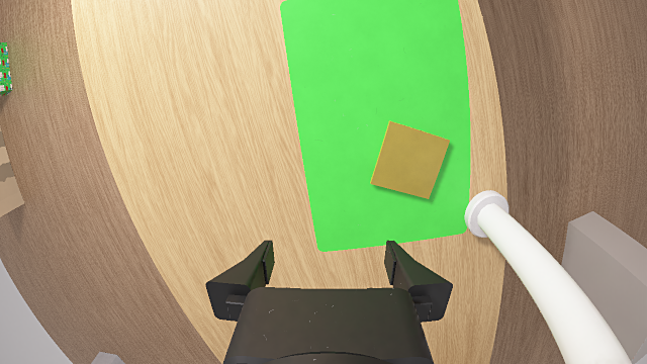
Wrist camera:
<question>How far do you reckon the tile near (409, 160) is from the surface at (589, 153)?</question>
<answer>roughly 65.8 inches</answer>
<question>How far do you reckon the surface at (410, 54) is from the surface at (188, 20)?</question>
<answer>roughly 14.5 inches</answer>
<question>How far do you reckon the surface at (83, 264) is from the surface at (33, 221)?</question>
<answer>roughly 27.3 inches</answer>
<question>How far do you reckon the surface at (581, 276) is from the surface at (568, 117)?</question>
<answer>roughly 39.2 inches</answer>
